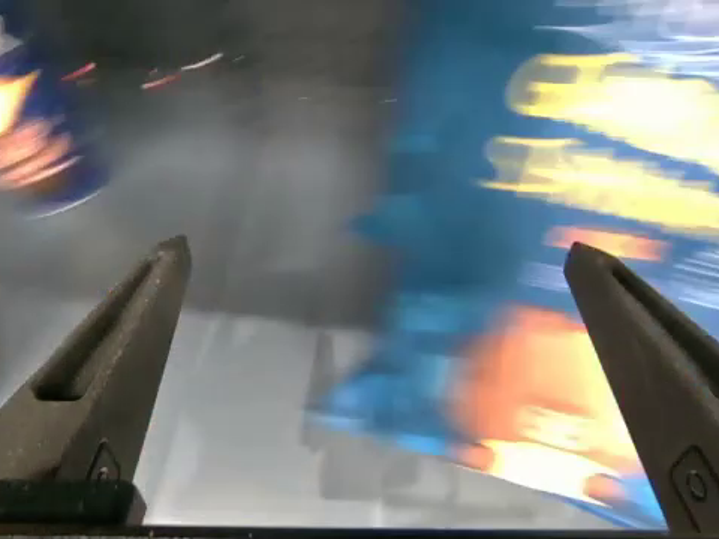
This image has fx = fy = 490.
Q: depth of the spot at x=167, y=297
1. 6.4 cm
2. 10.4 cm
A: 2
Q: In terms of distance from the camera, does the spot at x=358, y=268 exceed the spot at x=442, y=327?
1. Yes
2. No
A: 1
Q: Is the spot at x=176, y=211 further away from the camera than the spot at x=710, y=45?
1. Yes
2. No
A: 1
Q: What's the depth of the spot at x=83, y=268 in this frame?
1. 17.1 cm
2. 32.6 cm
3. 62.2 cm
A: 2
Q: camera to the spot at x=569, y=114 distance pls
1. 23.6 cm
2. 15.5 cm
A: 2
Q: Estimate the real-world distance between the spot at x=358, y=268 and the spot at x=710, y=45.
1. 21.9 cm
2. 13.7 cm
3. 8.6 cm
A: 1
